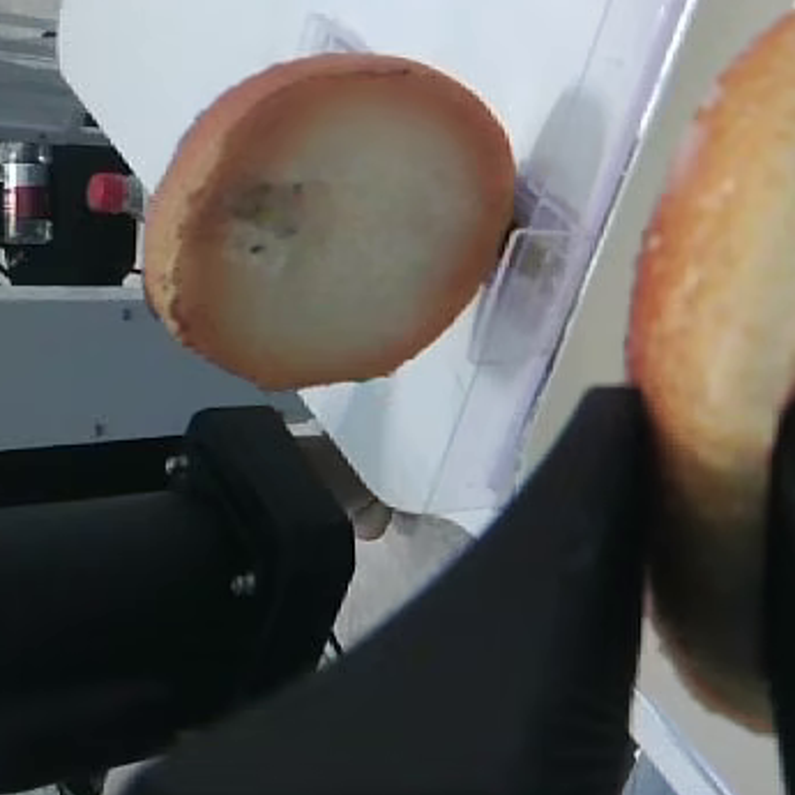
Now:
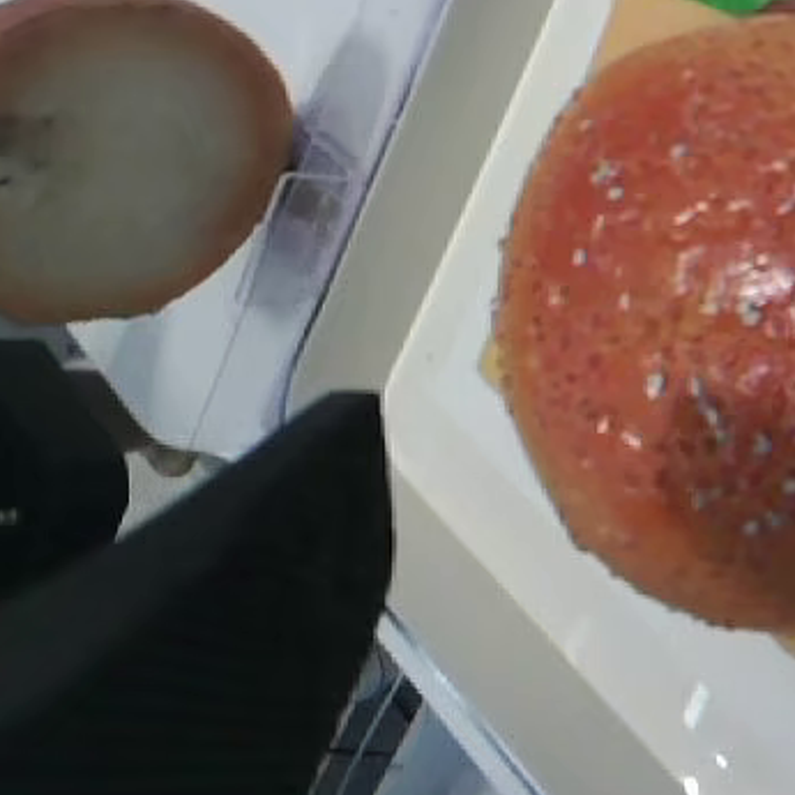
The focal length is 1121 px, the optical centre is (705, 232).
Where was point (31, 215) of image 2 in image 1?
[281, 279]
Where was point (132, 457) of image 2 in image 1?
[363, 514]
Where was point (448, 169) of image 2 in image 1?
hidden
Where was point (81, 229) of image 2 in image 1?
[326, 291]
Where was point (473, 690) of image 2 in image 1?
[720, 768]
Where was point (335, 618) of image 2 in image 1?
on the gripper
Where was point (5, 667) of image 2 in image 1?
on the gripper
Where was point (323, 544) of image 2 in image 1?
on the gripper
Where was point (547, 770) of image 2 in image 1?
out of view
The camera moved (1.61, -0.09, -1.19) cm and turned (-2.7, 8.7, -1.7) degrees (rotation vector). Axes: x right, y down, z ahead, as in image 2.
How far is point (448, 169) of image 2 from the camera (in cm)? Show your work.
In image 1: hidden, so can't triangulate
Depth ≈ 29.1 cm
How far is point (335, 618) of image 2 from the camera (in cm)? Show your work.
In image 1: it moves with the camera, so can't triangulate
Depth ≈ 10.6 cm
